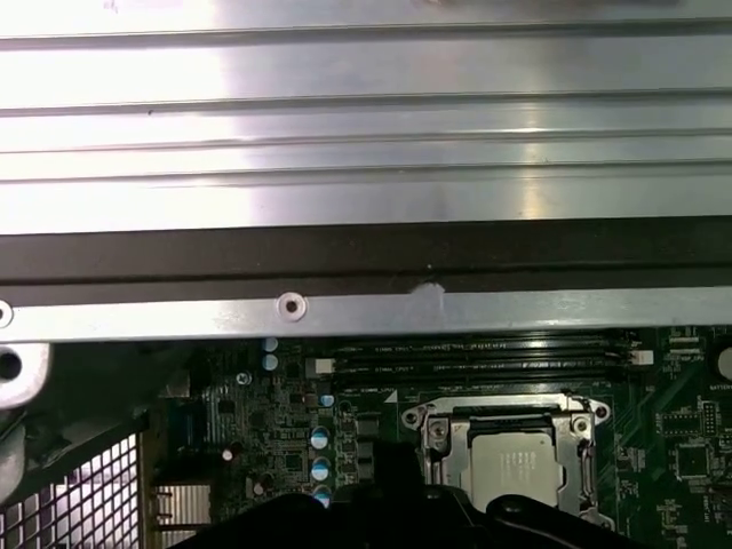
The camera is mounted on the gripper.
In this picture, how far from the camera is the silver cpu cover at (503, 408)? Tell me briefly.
That's 22.0 cm.

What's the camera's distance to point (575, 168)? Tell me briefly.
It's roughly 24.9 cm from the lens.

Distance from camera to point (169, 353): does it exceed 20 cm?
No.

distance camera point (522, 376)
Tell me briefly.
It's 22.1 cm away.

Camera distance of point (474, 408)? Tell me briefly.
22.0 cm or so.

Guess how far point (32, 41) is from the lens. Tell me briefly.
It's 24.3 cm away.

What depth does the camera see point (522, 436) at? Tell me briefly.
21.4 cm from the camera.

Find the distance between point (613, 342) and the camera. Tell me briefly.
Looks like 21.6 cm.

